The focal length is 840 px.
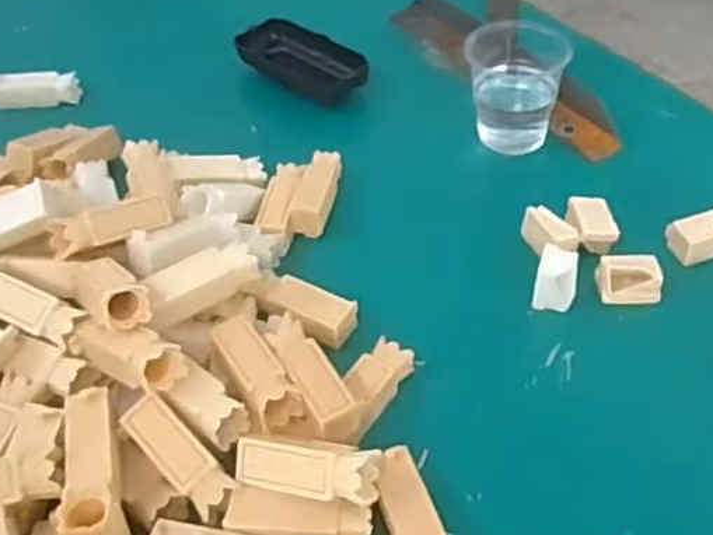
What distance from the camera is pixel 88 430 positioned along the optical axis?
391 millimetres

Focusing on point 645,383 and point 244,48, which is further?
point 244,48

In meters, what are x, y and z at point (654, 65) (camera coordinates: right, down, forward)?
(0.661, -0.450, 1.795)

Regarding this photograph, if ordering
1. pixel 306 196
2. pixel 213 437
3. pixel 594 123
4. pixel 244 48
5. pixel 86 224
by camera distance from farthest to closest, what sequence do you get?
pixel 244 48 → pixel 594 123 → pixel 306 196 → pixel 86 224 → pixel 213 437

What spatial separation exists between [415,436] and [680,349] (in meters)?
0.149

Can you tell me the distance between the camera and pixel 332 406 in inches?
15.54

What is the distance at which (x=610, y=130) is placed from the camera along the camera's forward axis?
0.576 meters

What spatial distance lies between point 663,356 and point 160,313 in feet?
0.846

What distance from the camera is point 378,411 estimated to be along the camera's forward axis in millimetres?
429

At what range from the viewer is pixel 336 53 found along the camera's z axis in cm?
63.5

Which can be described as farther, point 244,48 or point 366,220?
point 244,48

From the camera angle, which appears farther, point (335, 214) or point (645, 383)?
point (335, 214)

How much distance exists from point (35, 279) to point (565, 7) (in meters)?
1.731

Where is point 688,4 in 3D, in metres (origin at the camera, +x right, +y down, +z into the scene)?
(0.812, -0.643, 1.961)

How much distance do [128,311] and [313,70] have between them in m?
0.302

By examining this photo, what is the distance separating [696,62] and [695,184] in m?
1.436

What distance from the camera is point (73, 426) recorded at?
39.2 cm

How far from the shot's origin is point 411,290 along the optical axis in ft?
1.705

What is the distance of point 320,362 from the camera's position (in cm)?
41.3

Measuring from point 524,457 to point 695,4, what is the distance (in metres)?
1.865

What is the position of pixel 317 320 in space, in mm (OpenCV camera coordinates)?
(-20, 26, 458)

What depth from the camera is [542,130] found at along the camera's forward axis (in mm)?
575

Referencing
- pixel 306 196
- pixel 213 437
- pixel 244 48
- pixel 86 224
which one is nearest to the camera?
pixel 213 437
